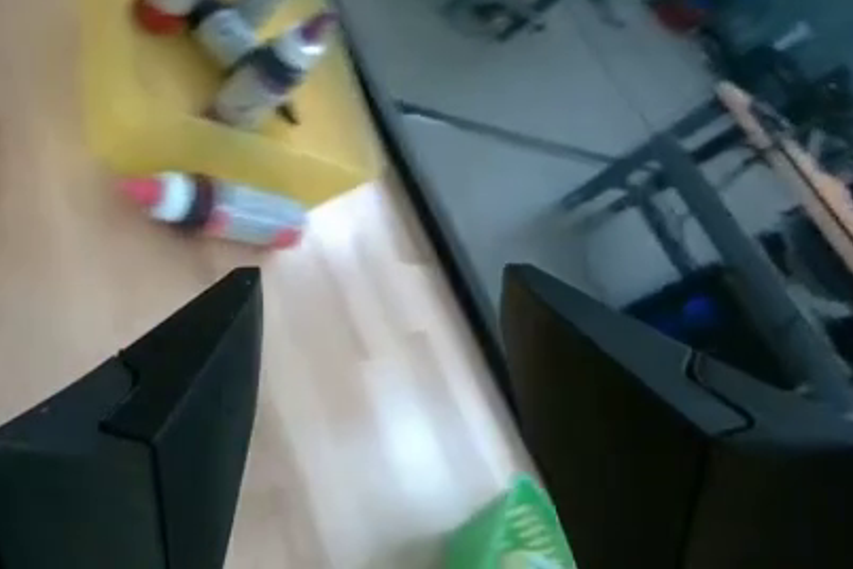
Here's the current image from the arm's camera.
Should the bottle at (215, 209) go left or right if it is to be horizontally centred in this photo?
right

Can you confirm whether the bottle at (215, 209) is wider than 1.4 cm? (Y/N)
Y

